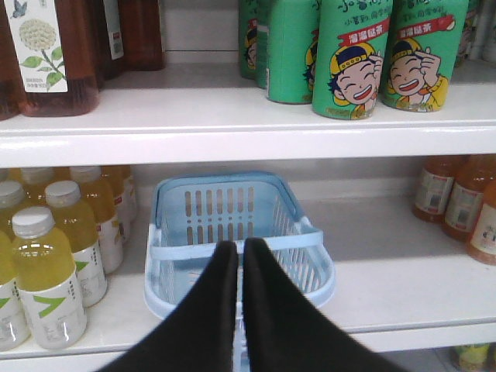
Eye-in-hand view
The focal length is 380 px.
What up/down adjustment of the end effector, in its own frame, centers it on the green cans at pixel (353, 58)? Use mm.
37 up
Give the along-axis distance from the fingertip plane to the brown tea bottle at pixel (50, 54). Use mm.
280
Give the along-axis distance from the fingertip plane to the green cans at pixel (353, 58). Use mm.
273
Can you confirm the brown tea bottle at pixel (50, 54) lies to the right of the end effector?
No.
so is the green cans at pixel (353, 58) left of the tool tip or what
No.
